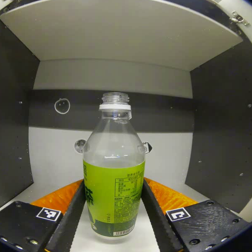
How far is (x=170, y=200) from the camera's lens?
93 millimetres

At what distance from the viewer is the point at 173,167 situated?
36.2cm

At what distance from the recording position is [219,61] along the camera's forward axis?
232mm

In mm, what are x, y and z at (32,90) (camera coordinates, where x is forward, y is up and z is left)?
(280, 106, 247)

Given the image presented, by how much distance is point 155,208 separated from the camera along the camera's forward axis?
0.085 m

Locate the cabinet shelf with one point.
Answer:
(115, 247)

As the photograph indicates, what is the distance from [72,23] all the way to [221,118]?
0.389 m

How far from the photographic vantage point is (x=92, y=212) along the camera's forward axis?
0.365 feet

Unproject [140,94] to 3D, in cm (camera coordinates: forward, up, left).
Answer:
(33.6, 9.1, -3.9)

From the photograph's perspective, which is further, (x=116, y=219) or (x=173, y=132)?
(x=173, y=132)

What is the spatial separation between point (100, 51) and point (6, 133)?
307 mm

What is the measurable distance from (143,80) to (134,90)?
4.0cm

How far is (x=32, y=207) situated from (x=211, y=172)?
0.361 metres

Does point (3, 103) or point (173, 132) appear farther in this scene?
point (173, 132)

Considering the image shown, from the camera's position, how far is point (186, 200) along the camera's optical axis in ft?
0.292

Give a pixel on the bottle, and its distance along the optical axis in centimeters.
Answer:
[113,178], 10.0 centimeters

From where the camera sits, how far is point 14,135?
0.220 metres

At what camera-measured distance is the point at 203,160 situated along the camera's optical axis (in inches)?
12.24

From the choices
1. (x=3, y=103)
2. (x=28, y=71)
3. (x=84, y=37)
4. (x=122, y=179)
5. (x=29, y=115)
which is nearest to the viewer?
(x=122, y=179)
